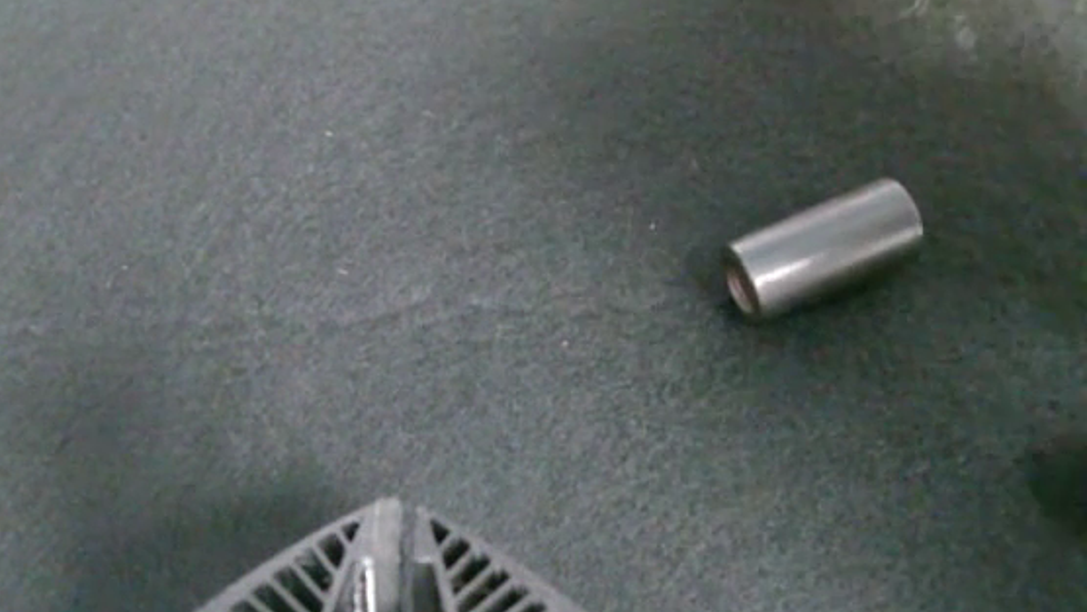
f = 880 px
Edge to edge, how wide is the loose sleeve at (824, 247)? (Unit: cm) Just the number.

1.7

